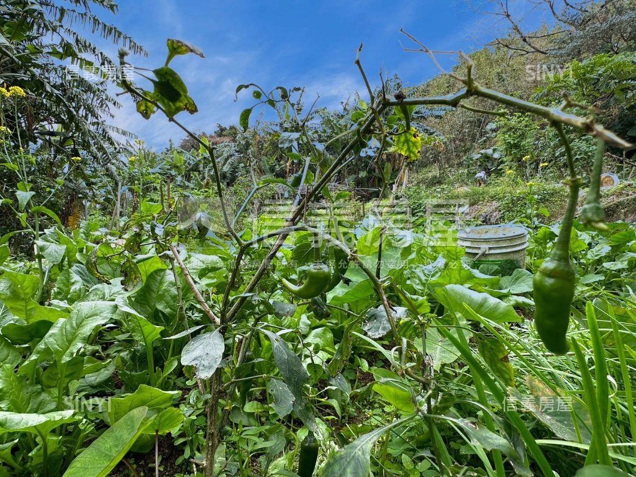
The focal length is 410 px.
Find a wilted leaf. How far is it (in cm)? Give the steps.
Position in the image: (204, 353)
Edges: (194, 368), (218, 330)
Span in pixels = sqrt((218 - 194)^2 + (368 - 330)^2) = 45 px
Physical span ≈ 4.4 cm
Depth = focal length * physical span / span in pixels = 410 * 4.4 / 45 = 40.1 cm
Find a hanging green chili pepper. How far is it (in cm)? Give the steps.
Position in the image: (556, 284)
Edges: (548, 349), (572, 179)
Span in pixels = sqrt((572 - 548)^2 + (349 - 179)^2) = 172 px
Physical span ≈ 11.4 cm
Depth = focal length * physical span / span in pixels = 410 * 11.4 / 172 = 27.2 cm
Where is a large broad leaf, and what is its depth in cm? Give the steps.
Position in the image: (71, 333)
Edges: (21, 372), (110, 301)
Span in pixels = sqrt((110 - 21)^2 + (372 - 301)^2) = 114 px
Physical span ≈ 17.7 cm
Depth = focal length * physical span / span in pixels = 410 * 17.7 / 114 = 63.7 cm
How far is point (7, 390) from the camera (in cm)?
57.2
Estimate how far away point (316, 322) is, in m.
0.860
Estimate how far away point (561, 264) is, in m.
0.273
